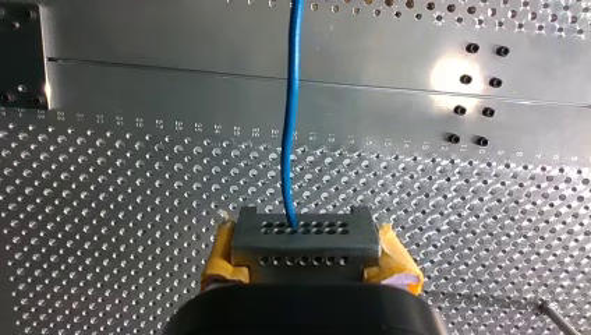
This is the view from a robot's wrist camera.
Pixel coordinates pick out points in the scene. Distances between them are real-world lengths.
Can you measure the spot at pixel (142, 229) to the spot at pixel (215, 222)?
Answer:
approx. 8.2 cm
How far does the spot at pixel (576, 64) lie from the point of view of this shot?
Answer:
approx. 41.9 cm
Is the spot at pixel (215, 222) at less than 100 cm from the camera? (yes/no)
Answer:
yes
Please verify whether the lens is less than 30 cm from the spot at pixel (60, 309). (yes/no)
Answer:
no
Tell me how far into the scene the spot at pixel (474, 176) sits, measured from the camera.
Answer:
approx. 45.4 cm
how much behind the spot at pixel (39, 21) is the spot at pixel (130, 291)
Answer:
approx. 9.6 cm
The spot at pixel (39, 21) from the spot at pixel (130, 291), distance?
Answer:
approx. 30.1 cm
